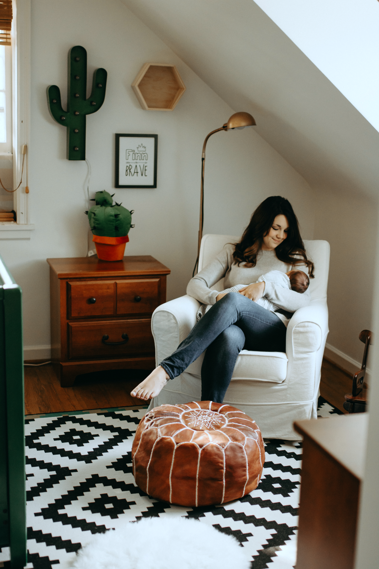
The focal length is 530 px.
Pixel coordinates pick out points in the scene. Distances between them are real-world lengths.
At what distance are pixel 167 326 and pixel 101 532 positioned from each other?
89 centimetres

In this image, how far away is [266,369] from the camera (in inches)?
85.0

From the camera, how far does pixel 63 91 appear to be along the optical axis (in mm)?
2957

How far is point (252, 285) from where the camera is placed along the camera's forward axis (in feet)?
8.08

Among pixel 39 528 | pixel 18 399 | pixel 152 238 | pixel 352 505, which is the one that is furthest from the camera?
pixel 152 238

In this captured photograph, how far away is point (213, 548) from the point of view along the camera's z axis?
1.56 m

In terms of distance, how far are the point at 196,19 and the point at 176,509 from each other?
2.10m

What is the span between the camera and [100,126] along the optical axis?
307cm

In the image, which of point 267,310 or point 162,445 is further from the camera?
point 267,310

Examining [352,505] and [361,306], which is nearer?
[352,505]

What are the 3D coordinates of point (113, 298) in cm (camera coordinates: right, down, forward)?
(-40, 7, 281)

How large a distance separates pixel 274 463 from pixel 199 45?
6.79 feet

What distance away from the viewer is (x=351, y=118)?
7.38 ft

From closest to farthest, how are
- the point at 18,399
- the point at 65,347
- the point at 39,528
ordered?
the point at 18,399
the point at 39,528
the point at 65,347

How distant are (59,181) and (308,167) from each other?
59.1 inches

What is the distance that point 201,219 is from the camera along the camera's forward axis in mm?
3082

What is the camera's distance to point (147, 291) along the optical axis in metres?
2.87

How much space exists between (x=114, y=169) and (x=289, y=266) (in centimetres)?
123

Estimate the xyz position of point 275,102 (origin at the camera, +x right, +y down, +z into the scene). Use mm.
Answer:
(439, -930, 2689)

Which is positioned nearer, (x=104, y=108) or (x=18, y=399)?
(x=18, y=399)

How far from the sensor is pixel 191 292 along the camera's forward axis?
2.57 m

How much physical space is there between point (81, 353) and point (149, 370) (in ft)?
1.34

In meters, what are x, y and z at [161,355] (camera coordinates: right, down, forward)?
(-0.12, 0.31, 2.32)
